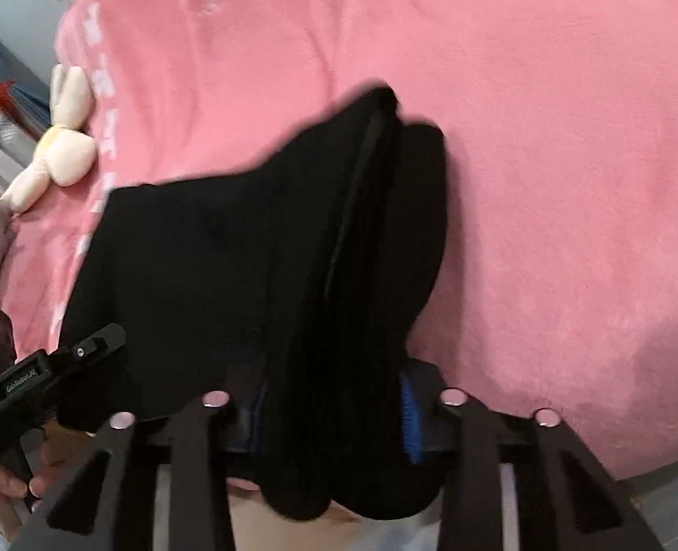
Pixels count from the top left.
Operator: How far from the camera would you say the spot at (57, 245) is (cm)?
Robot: 53.6
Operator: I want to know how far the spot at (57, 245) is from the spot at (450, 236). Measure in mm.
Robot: 803
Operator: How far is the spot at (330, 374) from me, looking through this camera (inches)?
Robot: 4.1
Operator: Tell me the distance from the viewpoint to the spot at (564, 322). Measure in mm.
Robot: 96
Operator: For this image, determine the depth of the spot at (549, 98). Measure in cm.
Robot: 12.6
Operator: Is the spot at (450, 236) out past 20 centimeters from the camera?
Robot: No.
